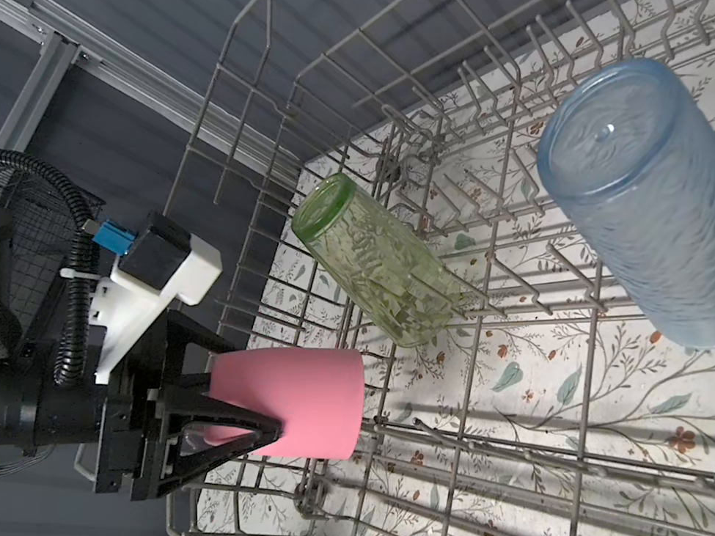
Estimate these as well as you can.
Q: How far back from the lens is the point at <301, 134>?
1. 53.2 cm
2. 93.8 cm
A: 2. 93.8 cm
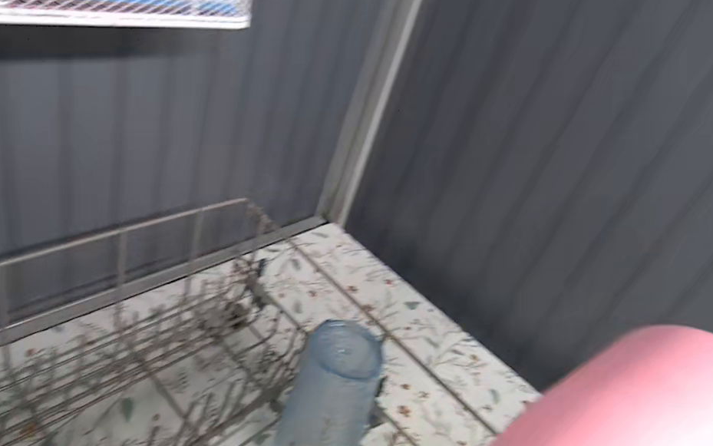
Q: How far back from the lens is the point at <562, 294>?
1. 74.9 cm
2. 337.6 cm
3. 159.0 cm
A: 1. 74.9 cm
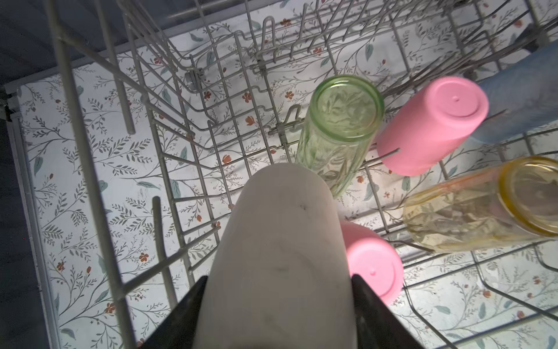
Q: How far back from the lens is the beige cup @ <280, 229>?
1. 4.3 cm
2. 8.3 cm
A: 2. 8.3 cm
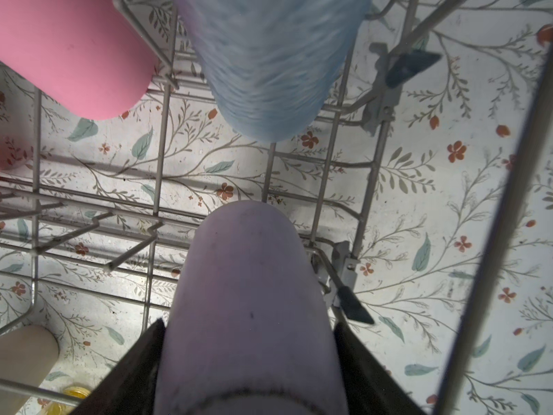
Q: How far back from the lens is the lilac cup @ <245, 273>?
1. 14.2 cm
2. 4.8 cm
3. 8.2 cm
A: 3. 8.2 cm
